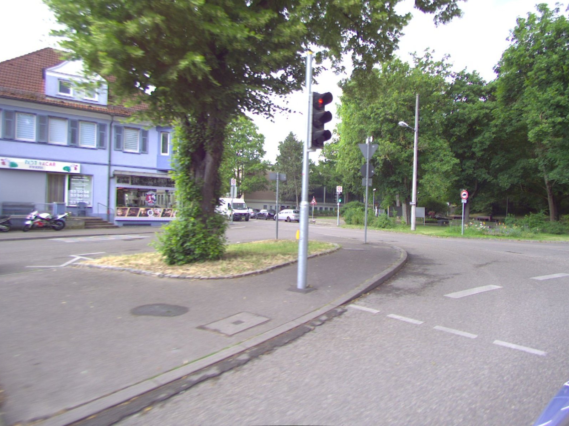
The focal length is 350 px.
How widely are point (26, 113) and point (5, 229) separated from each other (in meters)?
7.83

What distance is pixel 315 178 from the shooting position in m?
67.5

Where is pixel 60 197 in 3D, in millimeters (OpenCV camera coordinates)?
(-14079, -961, 22604)

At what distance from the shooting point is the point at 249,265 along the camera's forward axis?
771 cm

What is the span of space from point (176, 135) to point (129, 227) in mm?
17134

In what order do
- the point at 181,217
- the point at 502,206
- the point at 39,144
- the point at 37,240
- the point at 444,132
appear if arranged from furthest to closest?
the point at 502,206 → the point at 444,132 → the point at 39,144 → the point at 37,240 → the point at 181,217

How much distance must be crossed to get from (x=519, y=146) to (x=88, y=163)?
121ft

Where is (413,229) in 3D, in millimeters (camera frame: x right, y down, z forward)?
(10072, 1266, 27199)

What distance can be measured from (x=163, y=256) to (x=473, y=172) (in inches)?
1247

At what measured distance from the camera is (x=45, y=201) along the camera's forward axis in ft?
72.4

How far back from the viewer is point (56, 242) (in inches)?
583

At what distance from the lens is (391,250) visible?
1115 cm

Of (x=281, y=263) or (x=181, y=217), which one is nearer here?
(x=281, y=263)

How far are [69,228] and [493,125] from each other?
105 feet

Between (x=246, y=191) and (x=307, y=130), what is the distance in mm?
58462

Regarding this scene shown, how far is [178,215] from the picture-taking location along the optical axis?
28.1 feet

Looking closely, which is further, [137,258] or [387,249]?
[387,249]

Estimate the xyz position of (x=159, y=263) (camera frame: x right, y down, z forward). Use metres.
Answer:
(-2.90, 1.14, 8.30)

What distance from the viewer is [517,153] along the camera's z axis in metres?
32.5

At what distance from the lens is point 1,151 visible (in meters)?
20.7

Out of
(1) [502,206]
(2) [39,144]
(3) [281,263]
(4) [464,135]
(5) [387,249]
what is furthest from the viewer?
(1) [502,206]

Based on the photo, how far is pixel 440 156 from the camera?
1231 inches

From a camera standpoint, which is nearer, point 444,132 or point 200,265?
point 200,265
